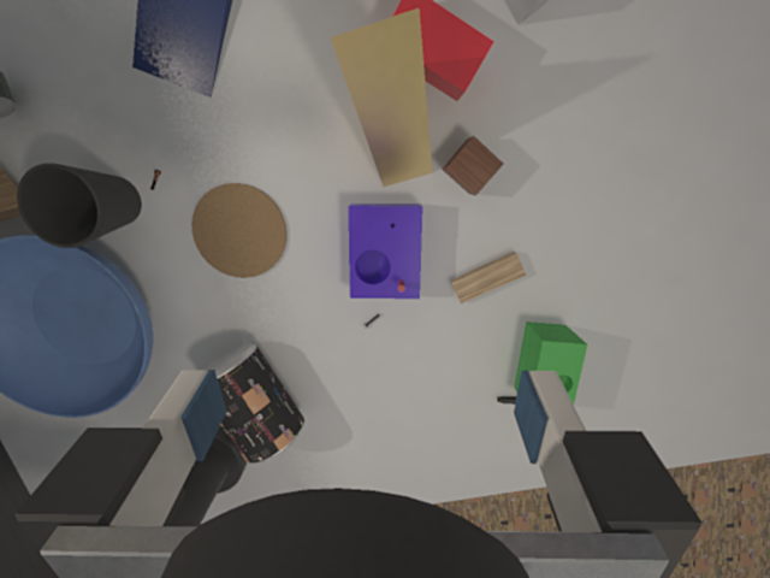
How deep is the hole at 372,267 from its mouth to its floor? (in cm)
2.2

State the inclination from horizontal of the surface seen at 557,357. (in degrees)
0

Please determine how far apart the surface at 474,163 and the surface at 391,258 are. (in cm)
11.6

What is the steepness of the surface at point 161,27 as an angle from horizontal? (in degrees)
8

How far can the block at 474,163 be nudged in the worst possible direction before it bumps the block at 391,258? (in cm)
3.9

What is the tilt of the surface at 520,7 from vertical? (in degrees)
0

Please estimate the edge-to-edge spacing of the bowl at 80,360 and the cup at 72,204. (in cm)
1.0

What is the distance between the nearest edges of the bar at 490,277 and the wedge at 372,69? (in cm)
11.0

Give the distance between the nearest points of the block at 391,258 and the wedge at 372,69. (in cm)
1.6

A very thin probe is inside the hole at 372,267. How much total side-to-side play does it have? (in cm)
3.5

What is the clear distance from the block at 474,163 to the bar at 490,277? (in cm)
7.5

